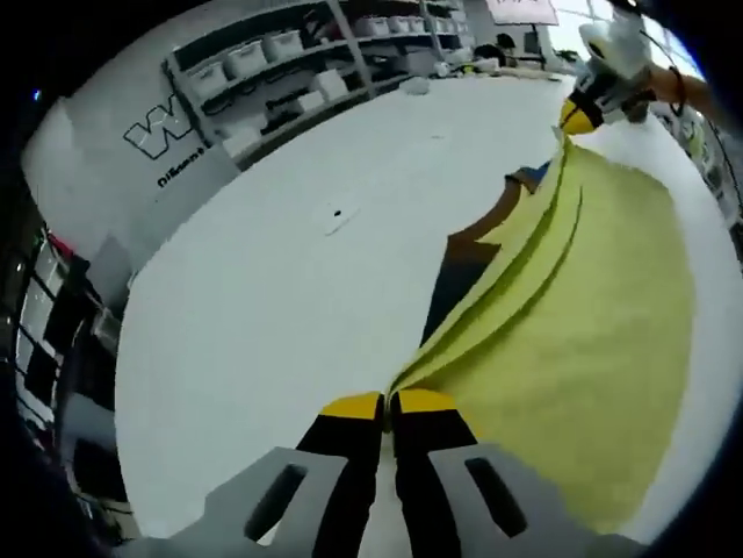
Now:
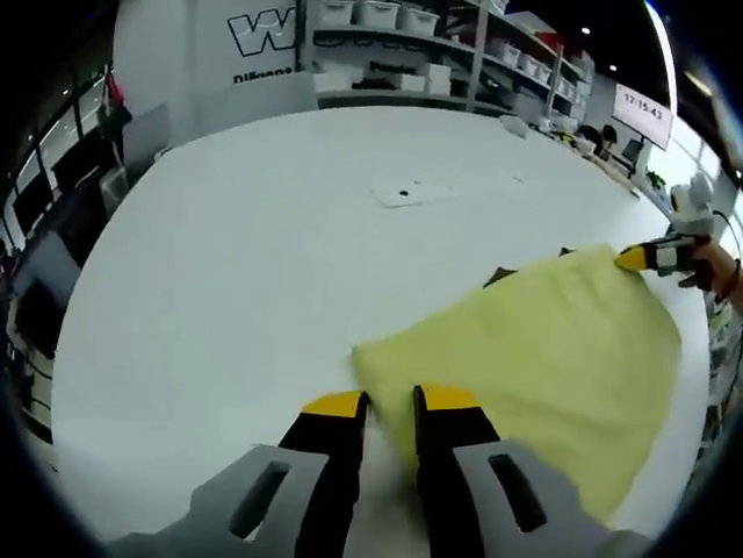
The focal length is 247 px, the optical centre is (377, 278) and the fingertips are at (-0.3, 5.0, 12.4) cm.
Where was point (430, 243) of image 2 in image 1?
[379, 245]
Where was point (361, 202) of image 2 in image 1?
[307, 242]
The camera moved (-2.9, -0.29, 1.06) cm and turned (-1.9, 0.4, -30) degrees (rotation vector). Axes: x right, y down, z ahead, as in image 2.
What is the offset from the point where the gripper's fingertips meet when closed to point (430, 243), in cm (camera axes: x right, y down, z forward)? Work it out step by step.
Match in image 1: (379, 245)
Lens distortion: small
Without the rotation = (379, 245) rotated by (1.9, -0.4, 30) degrees = (396, 242)
Disparity in x = 396 - 430 = -34 px
Pixels from centre = 396 - 377 = 19 px
Depth = (focal length * move right - pixels from centre * move ahead) / disparity = (247 * (-2.9) - 19 * 1.06) / (-34) = (-716.3 - 20.14) / (-34) = -736.44 / (-34) = 21.7 cm
Right of the camera ≈ 4.7 cm
Down from the camera ≈ -3.2 cm
From the fingertips = (right, down, depth) - fingertips = (4.7, -3.2, 21.7) - (-0.3, 5.0, 12.4) = (5.0, -8.2, 9.3) cm
Between the fingers? no
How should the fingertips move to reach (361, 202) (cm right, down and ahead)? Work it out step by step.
Match in image 1: (307, 242)
Lens distortion: small
Without the rotation = (307, 242) rotated by (1.9, -0.4, 30) degrees = (334, 203)
Disparity in x = 334 - 361 = -27 px
Pixels from centre = 334 - 377 = -43 px
Depth = (focal length * move right - pixels from centre * move ahead) / disparity = (247 * (-2.9) - (-43) * 1.06) / (-27) = (-716.3 - (-45.58)) / (-27) = -670.72 / (-27) = 24.8 cm
Right of the camera ≈ -1.6 cm
Down from the camera ≈ -7.9 cm
From the fingertips = (right, down, depth) - fingertips = (-1.6, -7.9, 24.8) - (-0.3, 5.0, 12.4) = (-1.3, -12.9, 12.4) cm
Between the fingers? no
